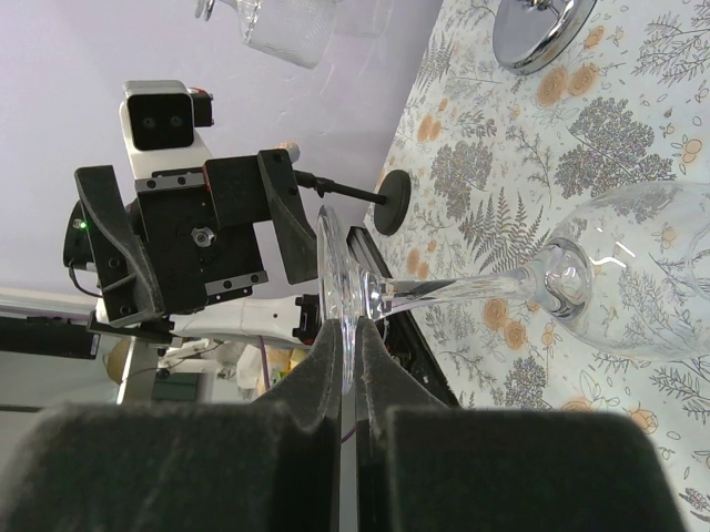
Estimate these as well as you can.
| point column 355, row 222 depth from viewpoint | 94 cm |
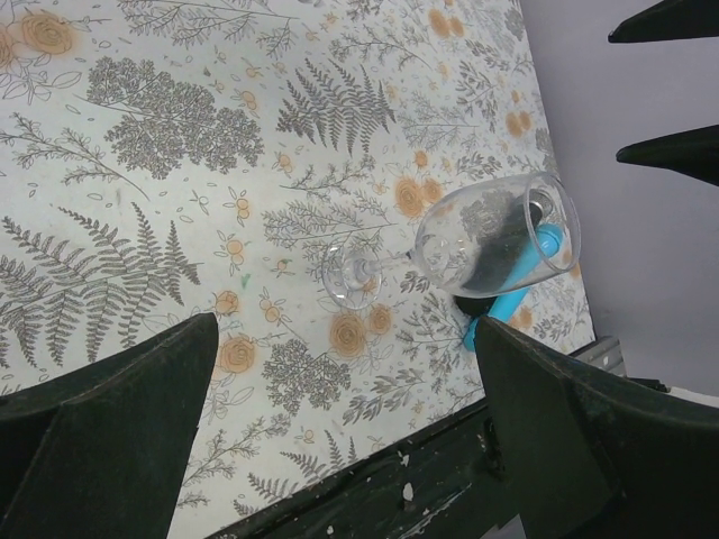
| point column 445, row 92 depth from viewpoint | 55 cm |
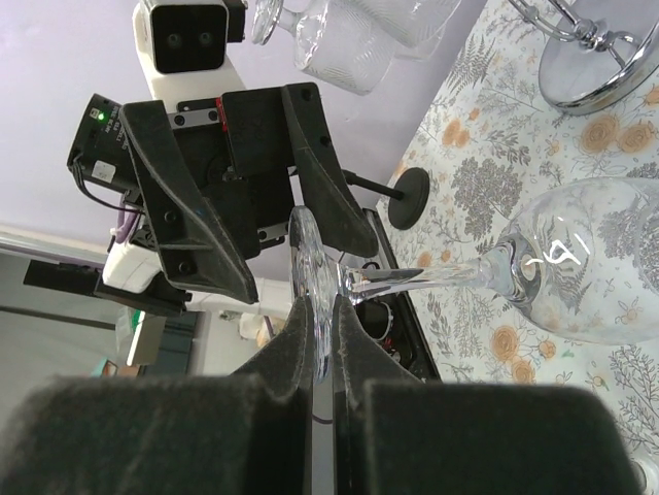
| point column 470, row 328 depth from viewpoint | 51 cm |
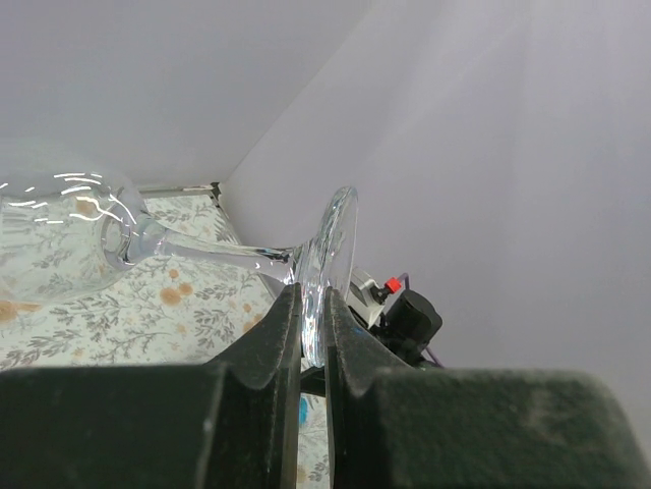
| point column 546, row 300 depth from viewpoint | 66 cm |
